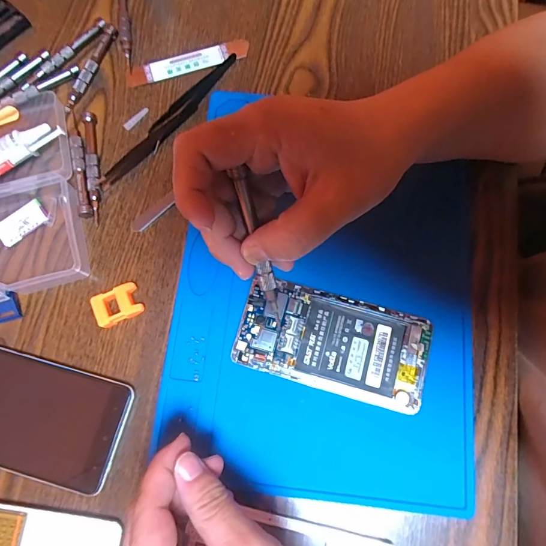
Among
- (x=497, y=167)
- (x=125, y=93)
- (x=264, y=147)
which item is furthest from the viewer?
(x=125, y=93)

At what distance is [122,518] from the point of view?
0.261 meters

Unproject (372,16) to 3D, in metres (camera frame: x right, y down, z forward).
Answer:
(0.096, -0.247, 0.363)

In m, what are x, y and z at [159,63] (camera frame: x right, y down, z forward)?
(-0.106, -0.197, 0.353)

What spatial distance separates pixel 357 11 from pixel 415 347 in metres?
0.322

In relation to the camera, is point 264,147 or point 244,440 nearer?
point 264,147

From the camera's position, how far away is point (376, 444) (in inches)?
10.73

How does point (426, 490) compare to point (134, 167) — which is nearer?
point (426, 490)

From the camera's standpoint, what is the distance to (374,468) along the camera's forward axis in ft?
0.879

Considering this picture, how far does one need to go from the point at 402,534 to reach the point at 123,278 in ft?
0.905

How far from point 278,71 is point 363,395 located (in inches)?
11.67

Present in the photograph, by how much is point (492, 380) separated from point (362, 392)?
10.0 centimetres

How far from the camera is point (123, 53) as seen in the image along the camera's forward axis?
35.3 centimetres

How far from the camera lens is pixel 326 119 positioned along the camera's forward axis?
0.181 m

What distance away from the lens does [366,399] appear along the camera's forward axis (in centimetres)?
27.2

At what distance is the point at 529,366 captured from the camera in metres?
0.291

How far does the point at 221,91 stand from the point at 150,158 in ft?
0.292

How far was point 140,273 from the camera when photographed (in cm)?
30.5

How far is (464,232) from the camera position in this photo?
0.315 meters

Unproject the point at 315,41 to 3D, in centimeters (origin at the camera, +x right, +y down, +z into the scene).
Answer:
(4.0, -22.0, 35.7)

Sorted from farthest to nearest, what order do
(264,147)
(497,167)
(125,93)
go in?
1. (125,93)
2. (497,167)
3. (264,147)

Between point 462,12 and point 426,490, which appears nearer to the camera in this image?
point 426,490

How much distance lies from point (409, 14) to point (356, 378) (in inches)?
13.77
